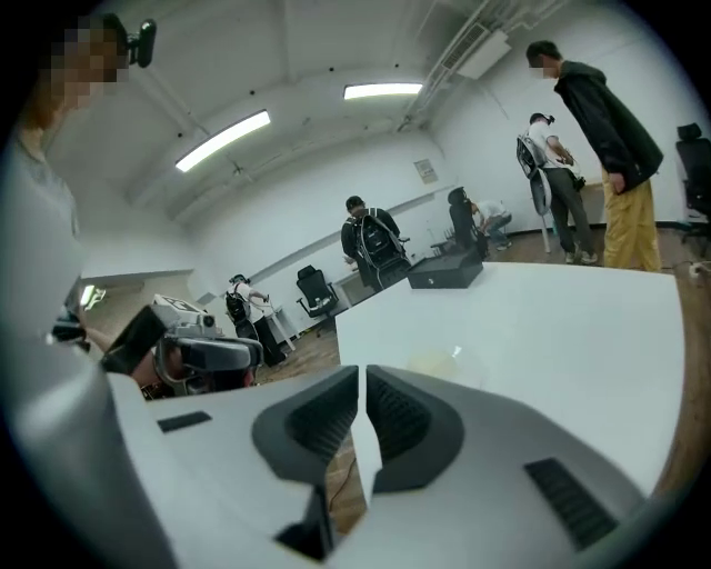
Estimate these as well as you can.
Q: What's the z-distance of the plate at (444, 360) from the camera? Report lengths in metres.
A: around 0.26 m
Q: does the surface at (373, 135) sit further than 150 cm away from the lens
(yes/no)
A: yes
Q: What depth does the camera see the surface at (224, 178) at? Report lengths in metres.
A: around 2.06 m
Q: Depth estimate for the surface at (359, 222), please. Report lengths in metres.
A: around 1.47 m
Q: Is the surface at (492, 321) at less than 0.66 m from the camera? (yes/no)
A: yes
